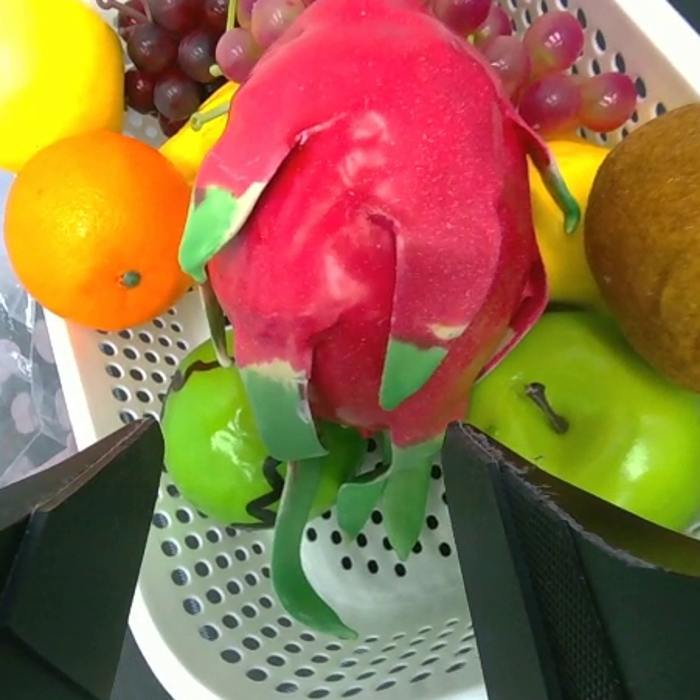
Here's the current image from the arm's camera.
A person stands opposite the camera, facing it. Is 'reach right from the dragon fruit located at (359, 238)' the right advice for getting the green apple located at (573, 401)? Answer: no
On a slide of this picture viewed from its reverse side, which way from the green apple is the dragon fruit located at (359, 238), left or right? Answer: right
